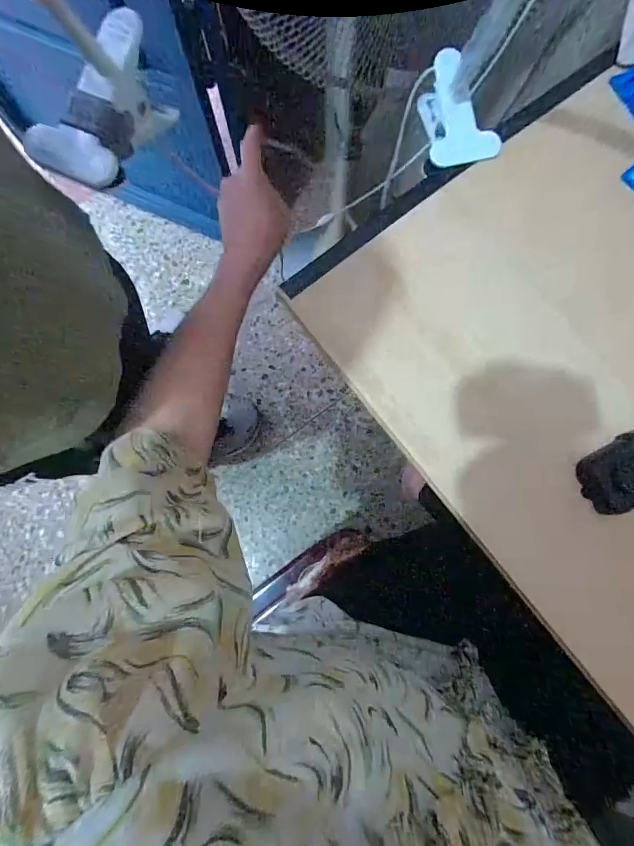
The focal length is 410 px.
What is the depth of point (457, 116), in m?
0.379
